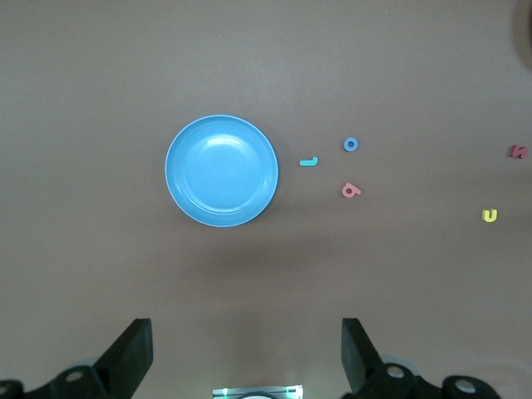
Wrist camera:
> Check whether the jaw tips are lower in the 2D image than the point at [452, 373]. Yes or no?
no
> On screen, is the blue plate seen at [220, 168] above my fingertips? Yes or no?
yes
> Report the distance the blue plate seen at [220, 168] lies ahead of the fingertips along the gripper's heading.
approximately 42.7 centimeters
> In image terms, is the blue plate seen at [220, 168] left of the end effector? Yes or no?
yes
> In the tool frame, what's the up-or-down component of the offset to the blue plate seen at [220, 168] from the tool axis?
8.8 centimeters up
